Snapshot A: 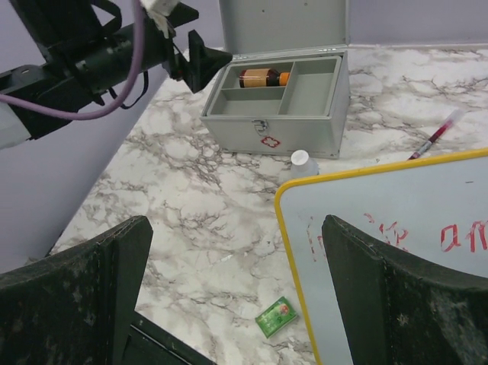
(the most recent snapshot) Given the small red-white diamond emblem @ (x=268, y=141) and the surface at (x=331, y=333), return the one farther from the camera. the small red-white diamond emblem @ (x=268, y=141)
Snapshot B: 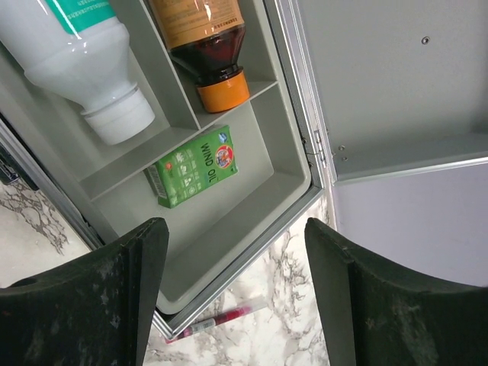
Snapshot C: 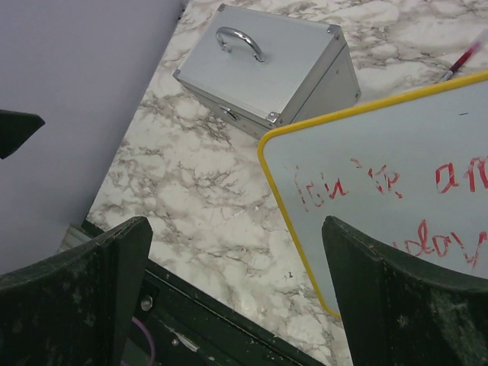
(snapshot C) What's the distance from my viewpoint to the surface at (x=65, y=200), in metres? 0.787 m
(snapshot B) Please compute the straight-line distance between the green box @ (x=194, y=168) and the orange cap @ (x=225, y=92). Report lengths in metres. 0.048 m
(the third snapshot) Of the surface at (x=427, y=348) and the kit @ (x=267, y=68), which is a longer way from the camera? the kit @ (x=267, y=68)
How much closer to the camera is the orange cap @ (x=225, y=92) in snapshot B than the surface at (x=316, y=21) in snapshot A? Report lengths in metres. 0.393 m
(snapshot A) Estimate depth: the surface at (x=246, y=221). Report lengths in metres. 0.569 m
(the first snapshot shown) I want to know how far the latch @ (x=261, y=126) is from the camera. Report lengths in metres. 0.524 m
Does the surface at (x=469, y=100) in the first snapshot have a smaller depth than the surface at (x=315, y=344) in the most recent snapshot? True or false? false
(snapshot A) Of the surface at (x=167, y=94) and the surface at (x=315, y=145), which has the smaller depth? the surface at (x=315, y=145)
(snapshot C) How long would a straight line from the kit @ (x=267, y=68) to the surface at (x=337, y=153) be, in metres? 0.211 m
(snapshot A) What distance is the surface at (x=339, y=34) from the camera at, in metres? 0.554 m
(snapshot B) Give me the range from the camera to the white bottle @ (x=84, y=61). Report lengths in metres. 0.114 m
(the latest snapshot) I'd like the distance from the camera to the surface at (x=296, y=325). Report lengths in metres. 0.447 m
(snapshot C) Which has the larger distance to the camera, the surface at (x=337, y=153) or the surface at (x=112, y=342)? the surface at (x=337, y=153)
